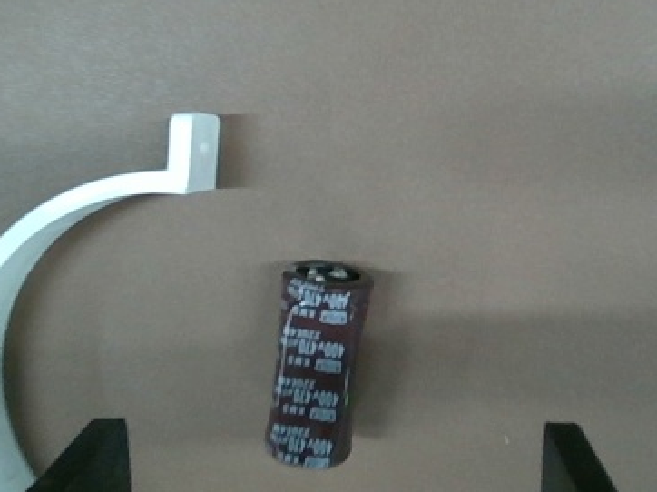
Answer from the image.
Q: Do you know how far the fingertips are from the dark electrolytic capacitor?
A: Approximately 5.6cm
